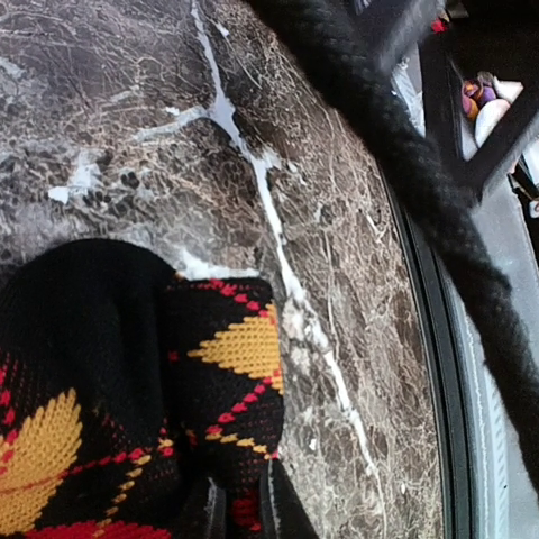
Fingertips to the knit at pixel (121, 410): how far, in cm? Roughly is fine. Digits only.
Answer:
4
